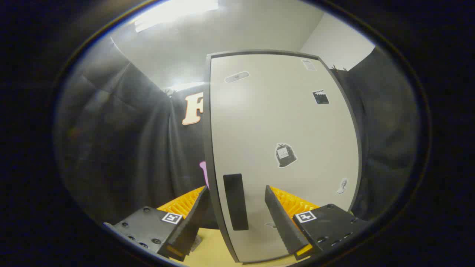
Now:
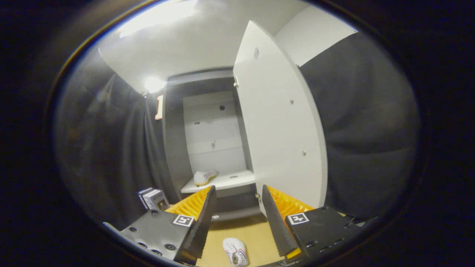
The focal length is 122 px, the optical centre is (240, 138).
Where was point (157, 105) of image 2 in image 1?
[186, 107]
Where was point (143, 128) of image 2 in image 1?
[166, 132]
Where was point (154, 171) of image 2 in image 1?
[178, 187]
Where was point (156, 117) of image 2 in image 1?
[183, 121]
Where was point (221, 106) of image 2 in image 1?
hidden
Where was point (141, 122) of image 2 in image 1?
[164, 125]
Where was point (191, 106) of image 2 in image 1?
hidden
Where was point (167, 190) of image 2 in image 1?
hidden
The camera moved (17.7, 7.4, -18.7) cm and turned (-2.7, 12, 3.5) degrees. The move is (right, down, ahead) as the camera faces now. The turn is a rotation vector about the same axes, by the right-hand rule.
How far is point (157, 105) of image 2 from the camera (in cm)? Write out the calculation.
In image 1: (186, 107)
Lens distortion: too large to triangulate
Depth ~ 95.0 cm
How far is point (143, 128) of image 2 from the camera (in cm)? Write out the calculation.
In image 1: (166, 132)
Lens distortion: too large to triangulate
Depth ~ 88.0 cm
